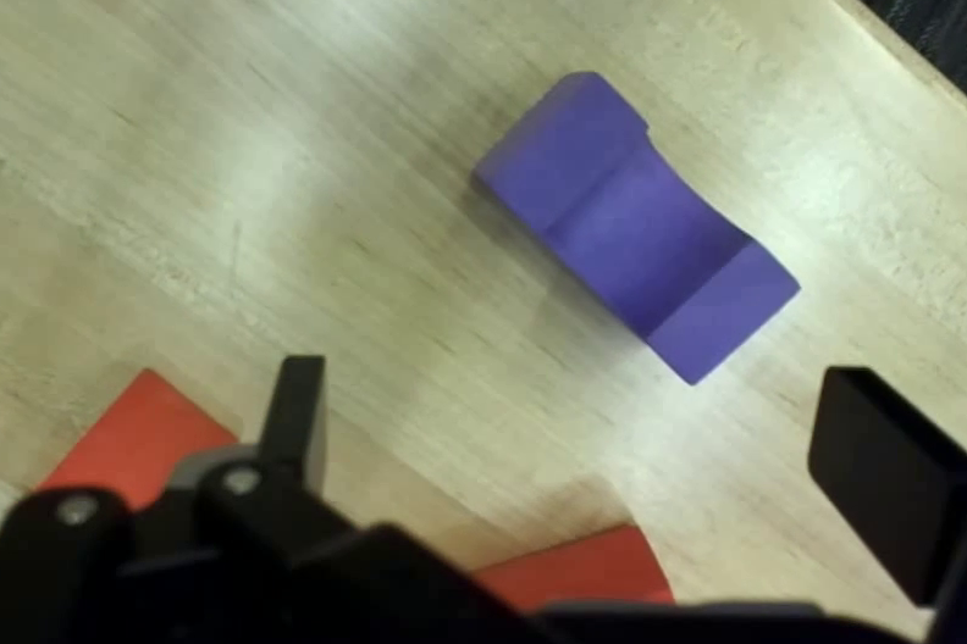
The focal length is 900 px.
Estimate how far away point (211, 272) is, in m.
0.26
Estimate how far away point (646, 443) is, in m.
0.27
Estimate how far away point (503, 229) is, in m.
0.26
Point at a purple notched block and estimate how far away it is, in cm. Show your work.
Position in the image: (678, 270)
Edge pixels: (527, 113), (749, 336)
Size in the image = √((749 − 527)² + (336 − 113)²) = 315 px
True size ≈ 8.0 cm
Depth = focal length × true size / size in the image = 900 × 8.0 / 315 = 22.9 cm
